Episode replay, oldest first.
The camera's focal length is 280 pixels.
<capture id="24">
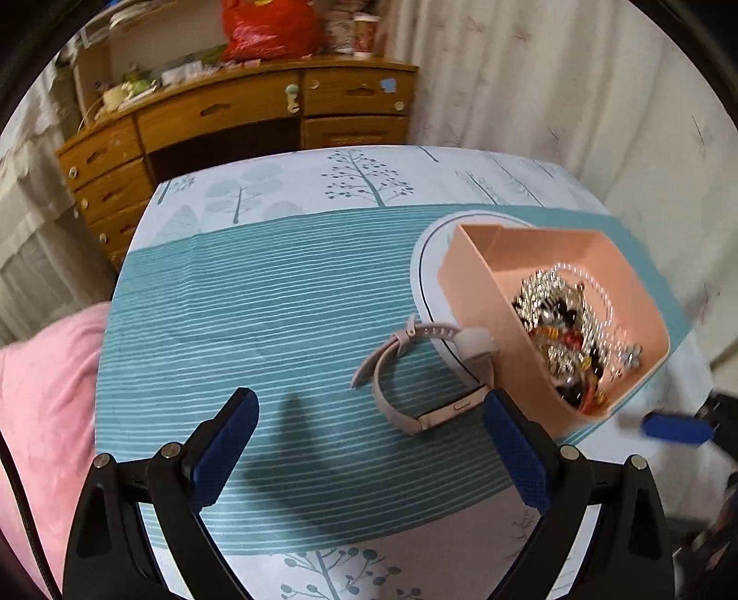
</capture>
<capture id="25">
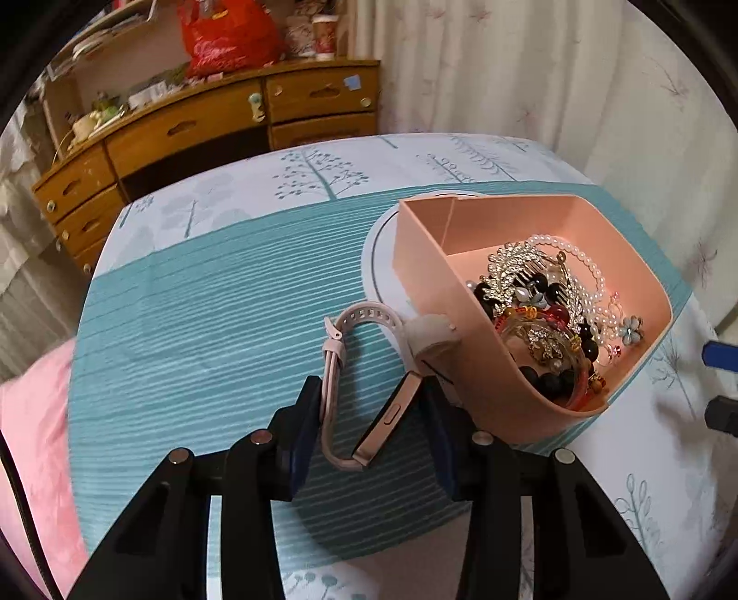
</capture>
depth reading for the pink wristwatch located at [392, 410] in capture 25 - 3.9 inches
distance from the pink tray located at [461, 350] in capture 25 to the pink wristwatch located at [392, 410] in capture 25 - 1.6 inches
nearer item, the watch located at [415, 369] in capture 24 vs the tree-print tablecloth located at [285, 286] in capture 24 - the watch
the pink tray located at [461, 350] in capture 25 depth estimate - 4.6 inches
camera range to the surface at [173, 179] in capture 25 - 24.6 inches
